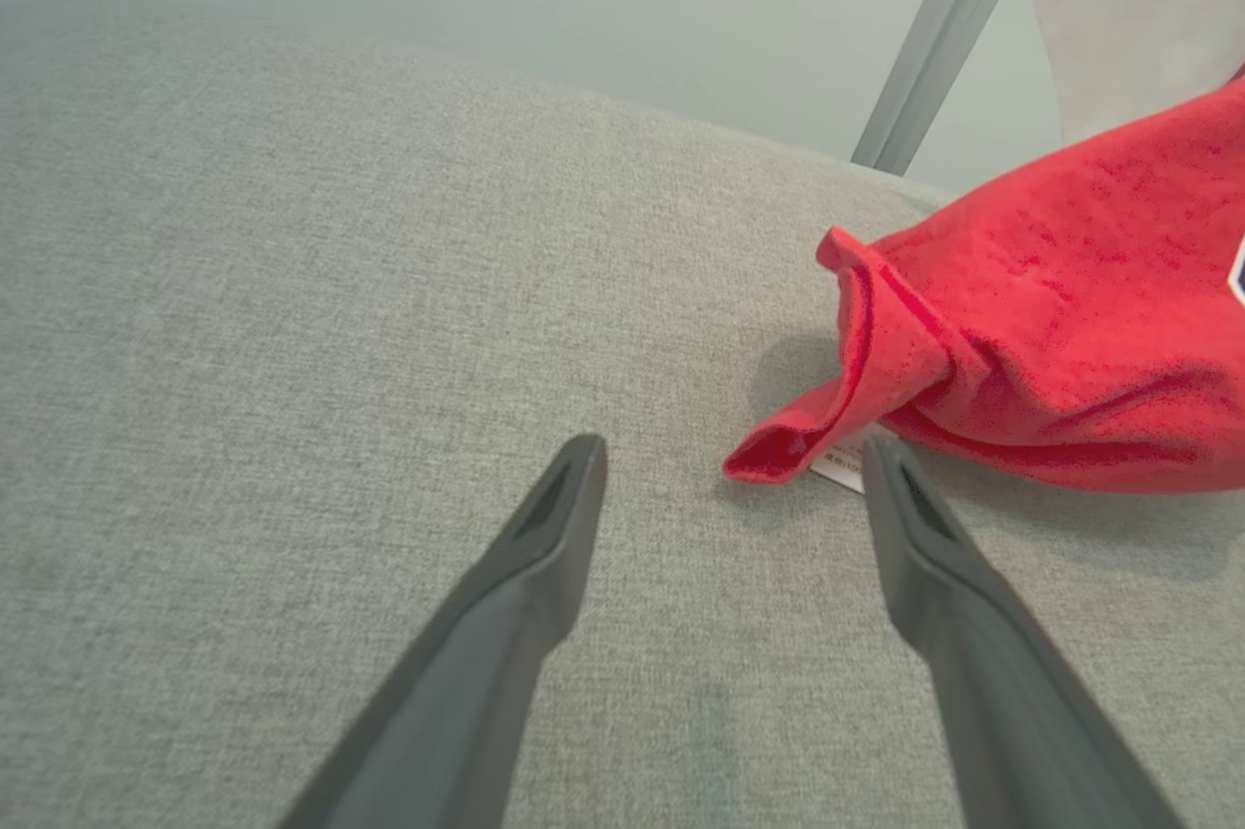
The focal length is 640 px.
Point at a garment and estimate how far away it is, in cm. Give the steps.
Location: (1163, 320)
Edges: (1031, 163), (1170, 491)
Span in pixels = √((1170 − 1031)² + (491 − 163)²) = 356 px
True span ≈ 10.6 cm
Distance from the camera = focal length × true span ÷ span in pixels = 640 × 10.6 ÷ 356 = 19.1 cm
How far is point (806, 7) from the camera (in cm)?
59.8
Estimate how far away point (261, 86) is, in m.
0.26
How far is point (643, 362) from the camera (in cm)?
20.6
